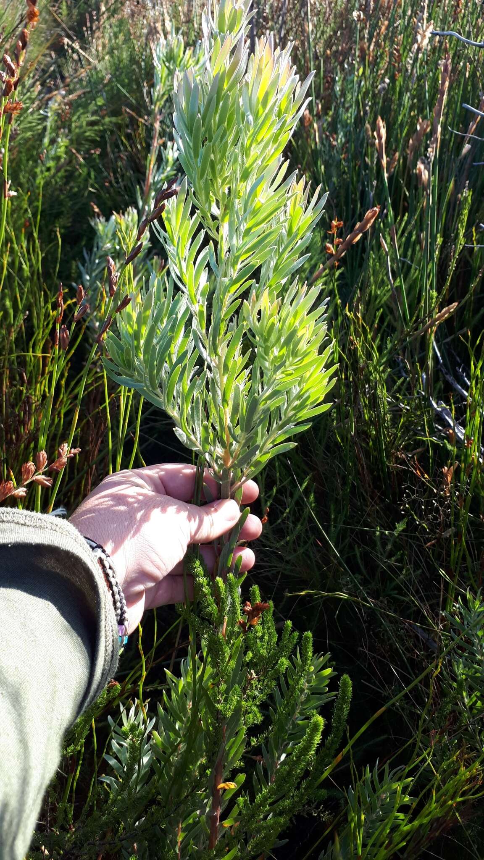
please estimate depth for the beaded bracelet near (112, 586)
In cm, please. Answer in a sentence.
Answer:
From the lens, the beaded bracelet near (112, 586) is about 51.2 cm away.
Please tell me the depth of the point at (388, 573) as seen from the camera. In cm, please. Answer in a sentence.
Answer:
In camera coordinates, the point at (388, 573) has a depth of 72.5 cm.
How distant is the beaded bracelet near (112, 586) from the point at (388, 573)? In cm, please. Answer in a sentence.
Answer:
The point at (388, 573) and the beaded bracelet near (112, 586) sit about 29.4 cm from each other.
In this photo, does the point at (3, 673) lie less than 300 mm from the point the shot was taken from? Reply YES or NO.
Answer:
NO
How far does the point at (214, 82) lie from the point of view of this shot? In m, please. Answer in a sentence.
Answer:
The point at (214, 82) has a depth from the camera of 0.437 m.
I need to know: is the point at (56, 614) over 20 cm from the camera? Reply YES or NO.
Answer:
YES
